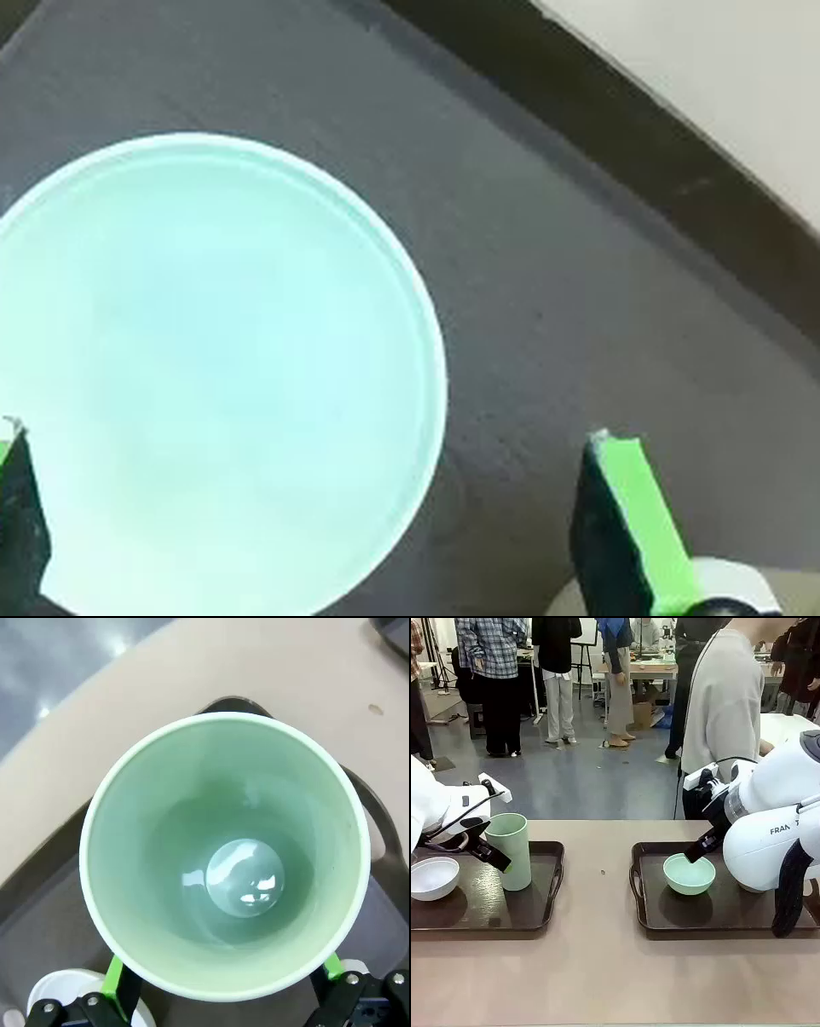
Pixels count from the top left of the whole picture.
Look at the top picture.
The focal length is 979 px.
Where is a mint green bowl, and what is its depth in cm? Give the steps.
Location: (189, 385)
Opposite edges: (32, 187), (359, 583)
Apparent size = √((359 - 32)² + (583 - 187)²) = 514 px
Actual size ≈ 11.3 cm
Depth = focal length · actual size / apparent size = 979 · 11.3 / 514 = 21.5 cm
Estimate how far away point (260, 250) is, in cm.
22.3
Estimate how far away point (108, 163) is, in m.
0.214
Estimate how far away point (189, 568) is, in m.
0.204
